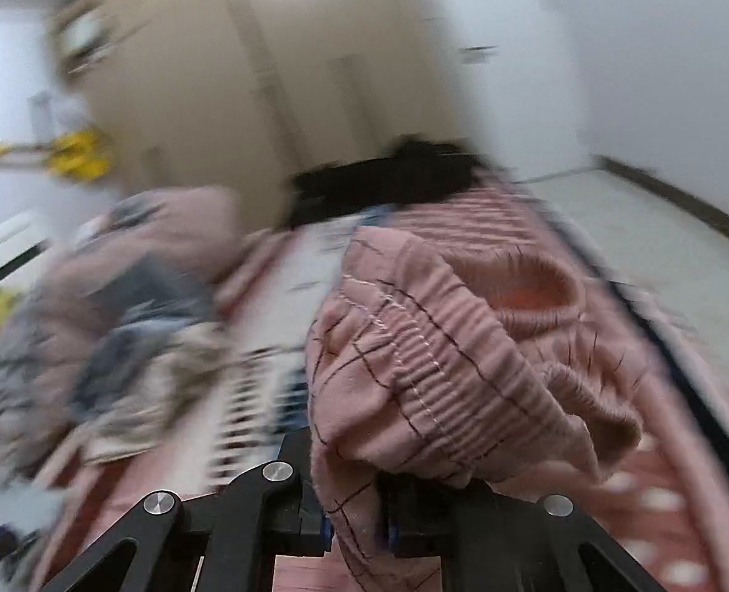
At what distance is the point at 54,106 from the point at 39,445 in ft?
7.414

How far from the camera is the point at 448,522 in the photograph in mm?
65

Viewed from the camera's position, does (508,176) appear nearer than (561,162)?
Yes

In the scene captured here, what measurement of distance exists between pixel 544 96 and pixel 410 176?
6.424 ft

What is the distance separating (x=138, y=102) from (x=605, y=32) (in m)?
2.791

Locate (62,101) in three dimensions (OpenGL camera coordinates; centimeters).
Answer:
(-191.7, 126.2, -163.3)

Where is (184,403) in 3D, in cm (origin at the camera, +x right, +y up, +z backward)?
(-25.8, -15.3, -49.1)

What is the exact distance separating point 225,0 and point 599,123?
2.460m

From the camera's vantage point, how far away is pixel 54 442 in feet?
1.672

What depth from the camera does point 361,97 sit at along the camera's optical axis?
1.785 metres

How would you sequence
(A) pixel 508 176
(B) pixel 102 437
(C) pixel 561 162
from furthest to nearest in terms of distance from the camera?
1. (C) pixel 561 162
2. (A) pixel 508 176
3. (B) pixel 102 437

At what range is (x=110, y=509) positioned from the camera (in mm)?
330

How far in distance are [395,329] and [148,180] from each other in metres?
2.508

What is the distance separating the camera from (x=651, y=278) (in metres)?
1.145

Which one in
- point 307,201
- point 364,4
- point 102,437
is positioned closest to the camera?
point 102,437

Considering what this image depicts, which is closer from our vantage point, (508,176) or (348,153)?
(508,176)

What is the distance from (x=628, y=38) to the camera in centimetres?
129.3

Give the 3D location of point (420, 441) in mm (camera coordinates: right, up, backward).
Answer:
(11, -27, -68)

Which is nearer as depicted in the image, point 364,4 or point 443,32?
point 364,4

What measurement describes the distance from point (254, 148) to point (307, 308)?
162.3cm

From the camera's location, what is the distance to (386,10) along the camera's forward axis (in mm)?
1543

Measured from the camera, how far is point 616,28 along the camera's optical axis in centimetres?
133.7

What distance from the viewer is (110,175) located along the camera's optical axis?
80.55 inches
